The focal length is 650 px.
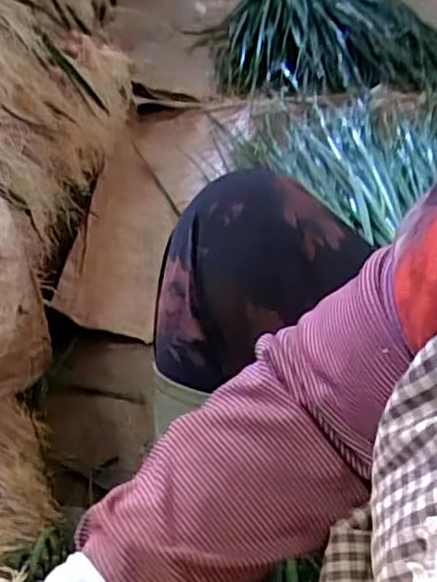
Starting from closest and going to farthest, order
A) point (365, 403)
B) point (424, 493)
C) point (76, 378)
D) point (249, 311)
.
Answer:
point (424, 493), point (365, 403), point (249, 311), point (76, 378)

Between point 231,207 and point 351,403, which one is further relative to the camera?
point 231,207

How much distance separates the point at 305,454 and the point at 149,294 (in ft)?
1.986

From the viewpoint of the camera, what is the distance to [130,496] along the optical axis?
12.28 inches

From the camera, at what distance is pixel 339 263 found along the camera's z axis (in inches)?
17.98

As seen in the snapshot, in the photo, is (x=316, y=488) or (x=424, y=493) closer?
(x=424, y=493)

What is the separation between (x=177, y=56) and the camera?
3.536 feet

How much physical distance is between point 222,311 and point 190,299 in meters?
0.027

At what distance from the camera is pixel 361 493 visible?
318mm

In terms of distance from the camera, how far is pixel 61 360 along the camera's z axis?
81.0cm

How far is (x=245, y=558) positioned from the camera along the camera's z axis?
29.6cm

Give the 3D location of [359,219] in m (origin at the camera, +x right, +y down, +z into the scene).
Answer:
(0.193, -0.097, 0.907)

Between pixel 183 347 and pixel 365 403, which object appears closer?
pixel 365 403

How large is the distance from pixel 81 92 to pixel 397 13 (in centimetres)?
71.6

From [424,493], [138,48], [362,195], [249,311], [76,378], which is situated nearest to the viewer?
[424,493]

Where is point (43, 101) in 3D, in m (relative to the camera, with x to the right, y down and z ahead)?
(-0.177, -0.191, 0.678)

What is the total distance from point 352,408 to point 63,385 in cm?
56.3

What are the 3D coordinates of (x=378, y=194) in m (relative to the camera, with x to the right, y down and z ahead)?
(0.231, -0.137, 0.960)

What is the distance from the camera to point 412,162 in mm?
1010

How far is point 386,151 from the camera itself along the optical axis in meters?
1.062

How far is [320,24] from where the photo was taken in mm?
1196

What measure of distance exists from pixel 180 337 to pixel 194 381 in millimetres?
34

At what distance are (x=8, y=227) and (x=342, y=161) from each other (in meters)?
0.639
